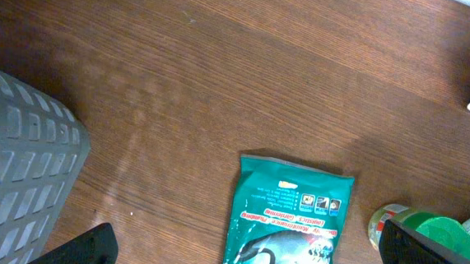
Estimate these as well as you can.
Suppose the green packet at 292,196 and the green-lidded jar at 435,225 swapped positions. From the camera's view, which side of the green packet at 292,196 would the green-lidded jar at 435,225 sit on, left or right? left
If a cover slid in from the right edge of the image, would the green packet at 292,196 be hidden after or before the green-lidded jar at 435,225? after
